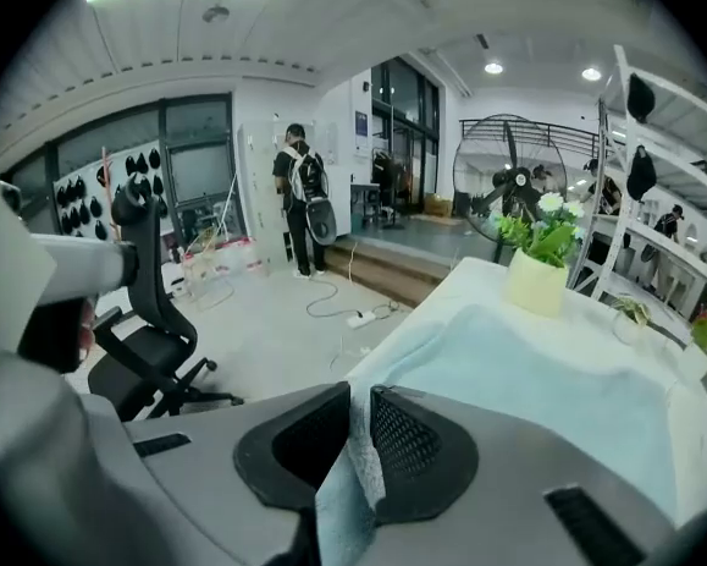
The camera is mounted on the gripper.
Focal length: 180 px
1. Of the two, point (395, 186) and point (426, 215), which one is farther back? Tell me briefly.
Probably point (426, 215).
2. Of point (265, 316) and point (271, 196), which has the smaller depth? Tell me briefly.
Going with point (265, 316).
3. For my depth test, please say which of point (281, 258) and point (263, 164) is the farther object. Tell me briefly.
It would be point (281, 258).
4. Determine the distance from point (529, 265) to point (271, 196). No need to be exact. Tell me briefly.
Just about 8 ft.
